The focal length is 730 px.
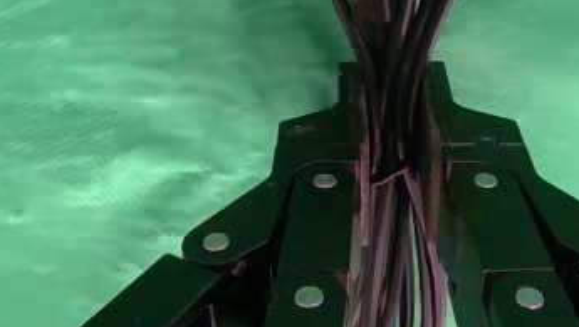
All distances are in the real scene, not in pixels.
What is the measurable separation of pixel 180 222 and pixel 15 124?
4.2cm

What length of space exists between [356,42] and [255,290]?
5.6 centimetres

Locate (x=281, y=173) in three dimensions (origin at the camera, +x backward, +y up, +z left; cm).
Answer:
(-11.9, -0.1, 0.1)

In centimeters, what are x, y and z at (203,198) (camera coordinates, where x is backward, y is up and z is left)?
(-17.3, -0.8, 1.9)

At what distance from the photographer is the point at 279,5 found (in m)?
0.16

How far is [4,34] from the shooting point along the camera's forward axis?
0.15 metres

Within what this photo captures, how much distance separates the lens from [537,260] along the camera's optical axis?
0.308ft

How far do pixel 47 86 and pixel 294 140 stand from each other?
61 millimetres

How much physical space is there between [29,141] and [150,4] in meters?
0.04

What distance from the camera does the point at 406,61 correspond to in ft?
0.46

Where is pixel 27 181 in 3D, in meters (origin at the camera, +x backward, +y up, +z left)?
(-0.166, -0.003, 0.057)

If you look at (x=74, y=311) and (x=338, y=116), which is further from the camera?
(x=74, y=311)

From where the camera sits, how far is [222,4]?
155 millimetres

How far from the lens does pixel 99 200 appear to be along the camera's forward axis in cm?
17.0

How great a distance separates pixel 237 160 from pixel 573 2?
8.6 cm

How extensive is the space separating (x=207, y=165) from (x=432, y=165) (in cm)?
6.0

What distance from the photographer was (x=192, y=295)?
0.09 metres

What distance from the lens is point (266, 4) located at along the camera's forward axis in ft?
0.51

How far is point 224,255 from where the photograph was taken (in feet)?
0.33
